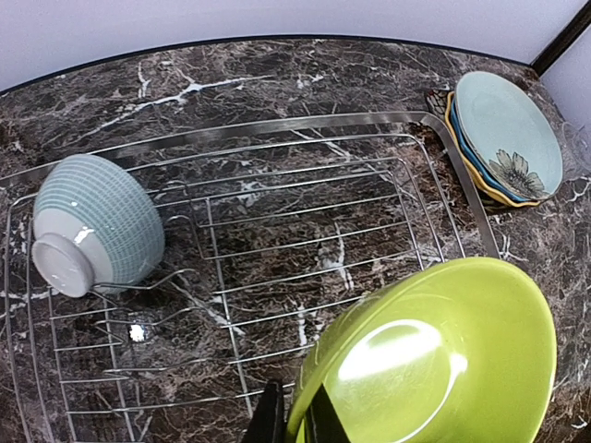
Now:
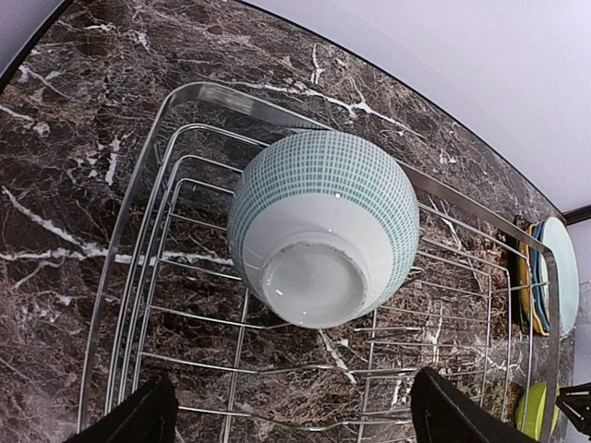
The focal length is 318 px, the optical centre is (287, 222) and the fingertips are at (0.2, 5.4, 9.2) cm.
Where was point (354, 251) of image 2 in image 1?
[54, 238]
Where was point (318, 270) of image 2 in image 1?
[52, 257]
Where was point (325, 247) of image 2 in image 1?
[41, 244]
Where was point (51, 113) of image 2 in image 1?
out of view
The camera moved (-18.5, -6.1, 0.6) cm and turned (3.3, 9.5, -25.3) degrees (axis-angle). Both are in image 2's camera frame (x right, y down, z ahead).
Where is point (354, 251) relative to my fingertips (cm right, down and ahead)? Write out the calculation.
Same point in image 1: (54, 238)
Lens distortion: too large to triangulate
Depth by eye ~ 12.8 cm
Right of the camera = (x - centre x) * depth / focal length = (354 - 287) * 12.8 / 318 = 2.7 cm
Down from the camera = (y - centre y) * depth / focal length = (251 - 222) * 12.8 / 318 = 1.2 cm
From the fingertips = (right, down, depth) - fingertips = (2.7, 1.2, 12.8) - (0.2, 5.4, 9.2) = (2.5, -4.2, 3.6) cm
Between the fingers? no
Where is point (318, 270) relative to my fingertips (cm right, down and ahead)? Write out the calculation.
Same point in image 1: (52, 257)
Lens distortion: too large to triangulate
Depth by eye ~ 12.7 cm
Right of the camera = (x - centre x) * depth / focal length = (318 - 287) * 12.7 / 318 = 1.2 cm
Down from the camera = (y - centre y) * depth / focal length = (270 - 222) * 12.7 / 318 = 1.9 cm
From the fingertips = (right, down, depth) - fingertips = (1.2, 1.9, 12.7) - (0.2, 5.4, 9.2) = (1.0, -3.5, 3.5) cm
Between the fingers? no
